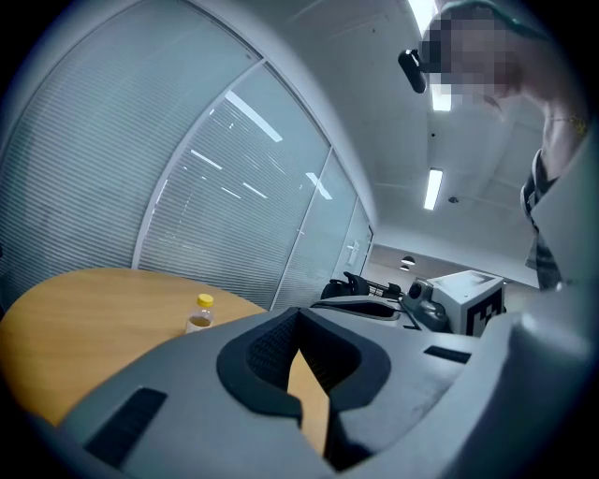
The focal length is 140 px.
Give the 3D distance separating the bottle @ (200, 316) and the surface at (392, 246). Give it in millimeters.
4247 millimeters

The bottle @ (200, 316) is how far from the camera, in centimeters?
29.5 centimeters

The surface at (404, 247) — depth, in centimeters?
330.6 centimeters

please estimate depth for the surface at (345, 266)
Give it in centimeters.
254.3 centimeters

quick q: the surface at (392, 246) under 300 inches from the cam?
yes

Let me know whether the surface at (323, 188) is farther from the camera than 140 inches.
no

